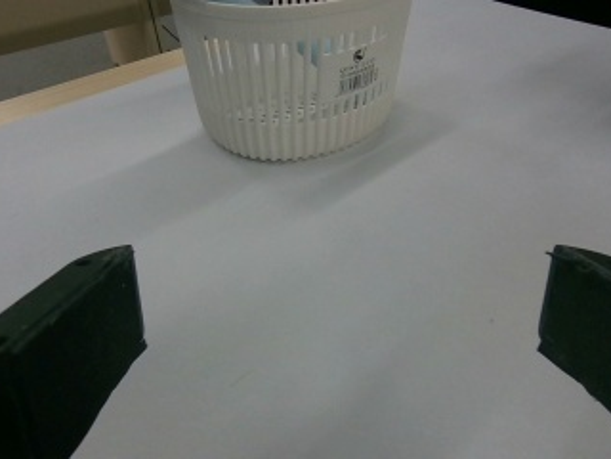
### Is point (596,29) nearer to the camera than the basket located at (289,77), or the other way round?
A. point (596,29) B. the basket located at (289,77)
B.

### Of point (41,77) and point (163,261), which one is farther from the camera?
A. point (41,77) B. point (163,261)
A.

### Say the depth of point (321,295).
A. 6.2 cm B. 20.9 cm C. 14.0 cm D. 9.3 cm
B.

